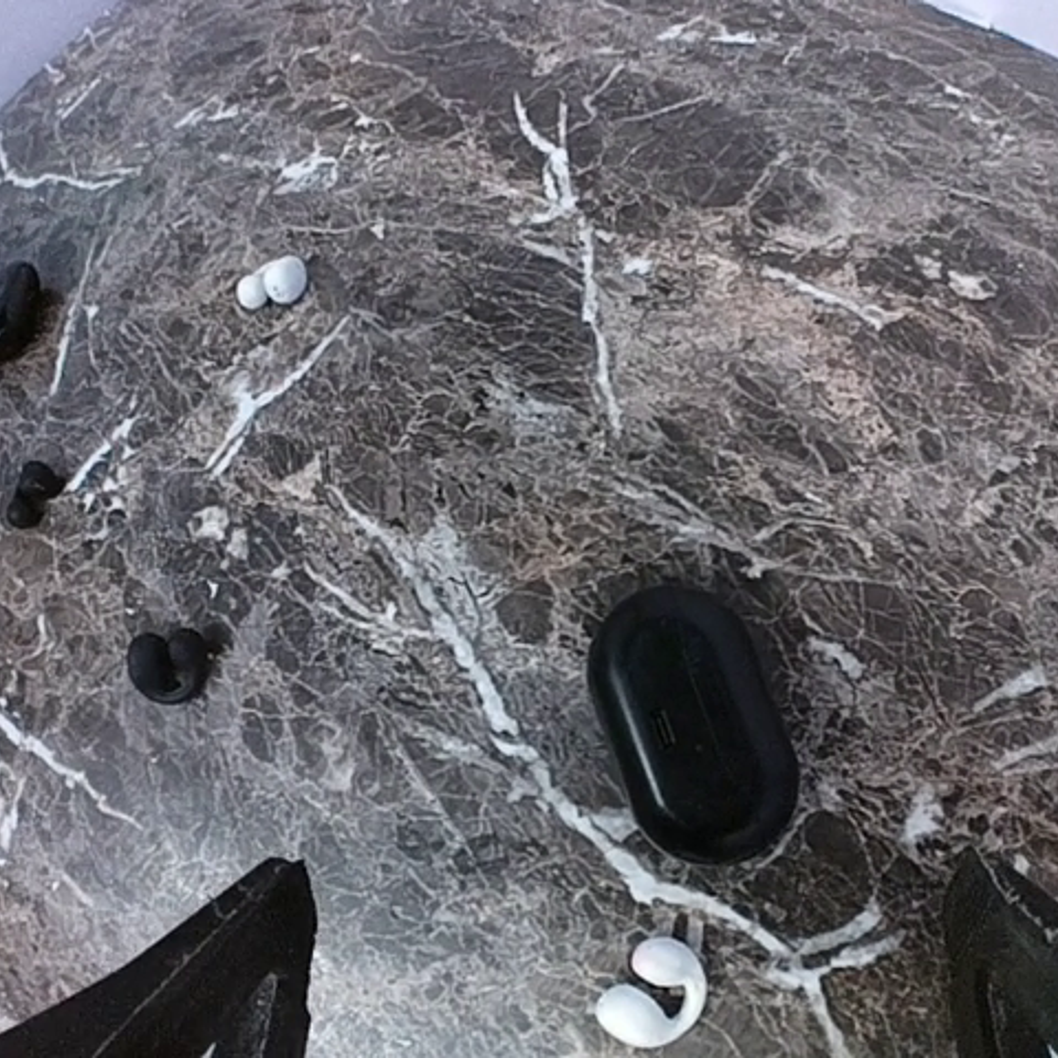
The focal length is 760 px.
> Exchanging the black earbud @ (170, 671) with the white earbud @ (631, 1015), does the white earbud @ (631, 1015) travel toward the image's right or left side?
left
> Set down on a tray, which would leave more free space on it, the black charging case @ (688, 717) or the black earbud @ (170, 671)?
the black earbud
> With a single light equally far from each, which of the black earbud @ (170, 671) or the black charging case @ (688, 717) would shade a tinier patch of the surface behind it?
the black earbud
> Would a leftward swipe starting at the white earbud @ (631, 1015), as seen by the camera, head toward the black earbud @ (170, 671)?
yes
